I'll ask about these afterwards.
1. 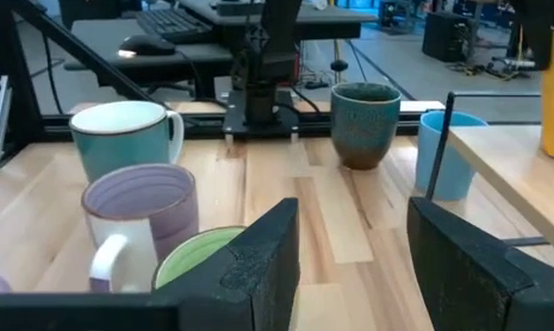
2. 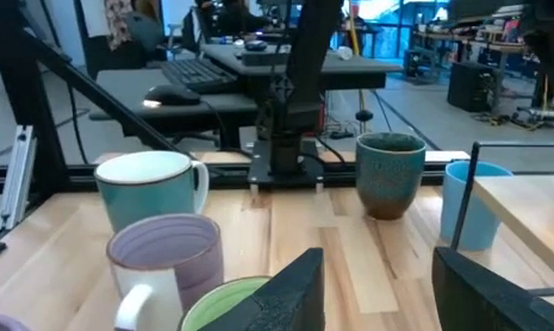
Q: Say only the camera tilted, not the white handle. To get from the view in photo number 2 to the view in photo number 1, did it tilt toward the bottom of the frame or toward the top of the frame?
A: toward the bottom of the frame
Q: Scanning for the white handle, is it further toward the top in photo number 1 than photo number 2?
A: yes
